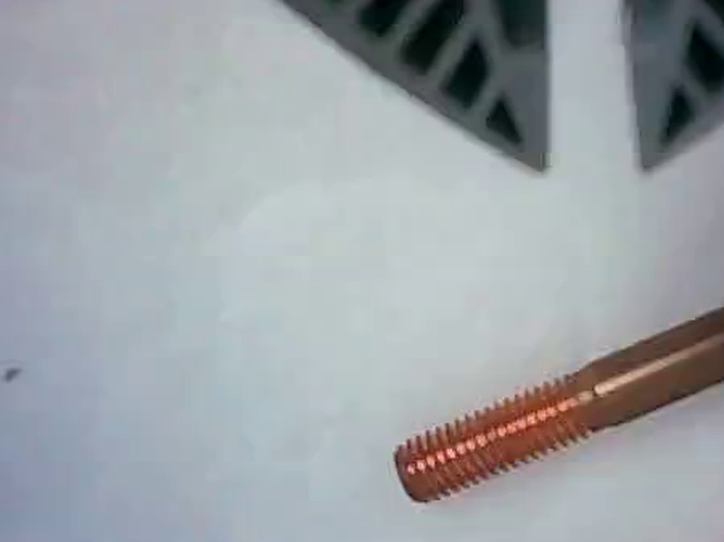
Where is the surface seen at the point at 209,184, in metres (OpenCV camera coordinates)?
(-0.048, -0.027, 0.234)

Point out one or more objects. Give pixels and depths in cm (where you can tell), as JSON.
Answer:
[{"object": "white sheet", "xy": [113, 324], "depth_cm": 23.3}, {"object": "flanged bolt", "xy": [645, 380]}]

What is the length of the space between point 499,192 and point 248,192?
79 mm

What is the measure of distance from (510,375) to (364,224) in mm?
66

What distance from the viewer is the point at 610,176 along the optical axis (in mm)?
231

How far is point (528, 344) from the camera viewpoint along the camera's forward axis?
227mm

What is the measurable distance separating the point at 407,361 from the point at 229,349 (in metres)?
0.06

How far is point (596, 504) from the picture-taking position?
225mm

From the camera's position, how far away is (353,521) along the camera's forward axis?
8.71 inches

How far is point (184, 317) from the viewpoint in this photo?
0.23 meters

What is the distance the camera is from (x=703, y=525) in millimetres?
224

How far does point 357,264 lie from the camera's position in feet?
0.76

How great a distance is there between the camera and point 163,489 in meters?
0.23

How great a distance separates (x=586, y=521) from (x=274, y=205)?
139 mm

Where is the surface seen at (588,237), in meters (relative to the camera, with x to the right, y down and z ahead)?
(0.071, -0.010, 0.228)
